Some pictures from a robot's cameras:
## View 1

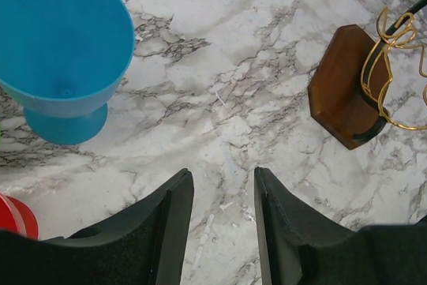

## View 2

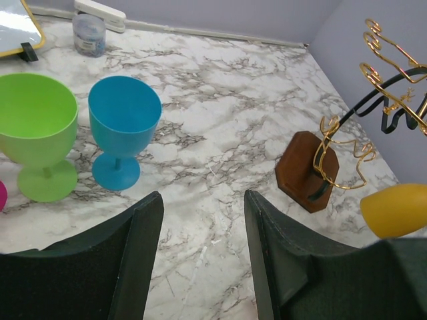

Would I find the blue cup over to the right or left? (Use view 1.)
left
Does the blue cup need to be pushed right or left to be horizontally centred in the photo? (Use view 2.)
right
